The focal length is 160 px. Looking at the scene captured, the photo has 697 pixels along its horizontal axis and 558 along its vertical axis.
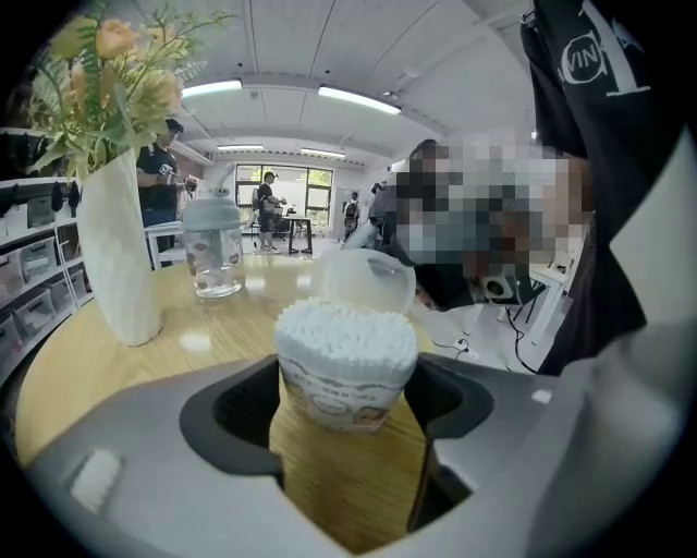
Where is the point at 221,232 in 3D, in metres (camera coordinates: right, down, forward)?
(-0.179, -0.062, 0.204)

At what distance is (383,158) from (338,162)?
5.707 feet

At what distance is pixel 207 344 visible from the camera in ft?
0.434

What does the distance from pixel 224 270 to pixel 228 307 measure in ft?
0.206

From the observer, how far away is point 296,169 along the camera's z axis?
4.974m

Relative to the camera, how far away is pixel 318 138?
3419mm

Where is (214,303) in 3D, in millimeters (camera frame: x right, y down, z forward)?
(-189, 41, 201)

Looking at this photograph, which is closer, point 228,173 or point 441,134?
point 228,173

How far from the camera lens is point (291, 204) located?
534.4cm

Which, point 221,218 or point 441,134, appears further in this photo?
point 441,134

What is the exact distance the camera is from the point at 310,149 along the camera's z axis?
3832 mm

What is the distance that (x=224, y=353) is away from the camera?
12.9 cm

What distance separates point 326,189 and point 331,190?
20.0 centimetres

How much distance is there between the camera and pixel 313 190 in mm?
5394

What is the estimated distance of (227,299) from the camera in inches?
8.57

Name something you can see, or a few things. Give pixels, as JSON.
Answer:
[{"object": "cotton swab container", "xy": [346, 366]}, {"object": "translucent lid", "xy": [365, 282]}]

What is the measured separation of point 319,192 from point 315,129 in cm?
242.3

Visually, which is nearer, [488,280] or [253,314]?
[488,280]
